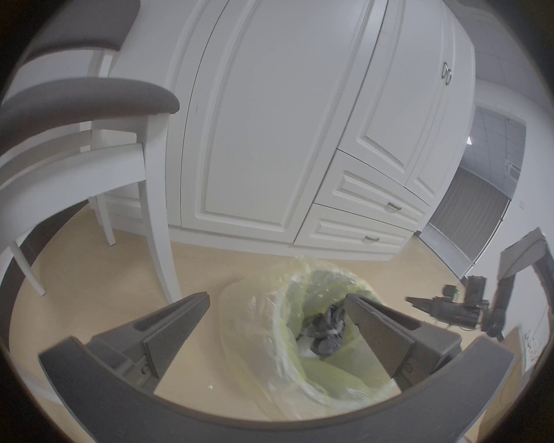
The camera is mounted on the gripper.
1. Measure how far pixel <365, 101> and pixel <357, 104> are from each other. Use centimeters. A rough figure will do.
3 centimeters
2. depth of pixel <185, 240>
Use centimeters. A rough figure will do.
48 centimeters
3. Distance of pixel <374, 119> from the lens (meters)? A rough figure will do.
0.34 meters
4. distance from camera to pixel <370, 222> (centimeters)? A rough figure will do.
58 centimeters
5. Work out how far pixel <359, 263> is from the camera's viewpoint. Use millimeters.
740 millimeters
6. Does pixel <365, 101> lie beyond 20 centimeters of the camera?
yep
